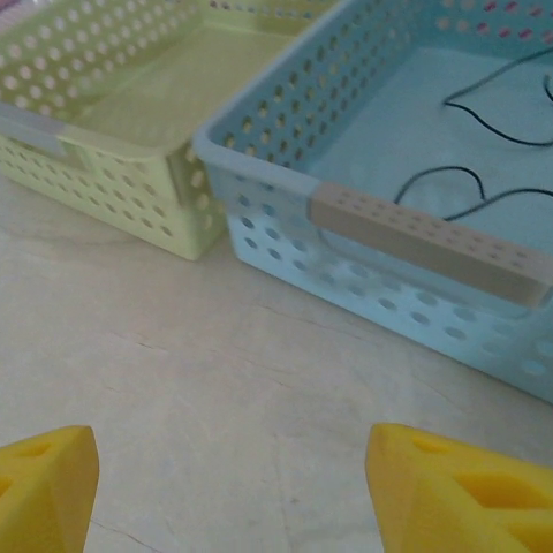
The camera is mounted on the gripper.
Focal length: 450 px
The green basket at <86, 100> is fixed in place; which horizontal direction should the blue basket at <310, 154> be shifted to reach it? left
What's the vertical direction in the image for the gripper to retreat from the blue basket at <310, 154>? down
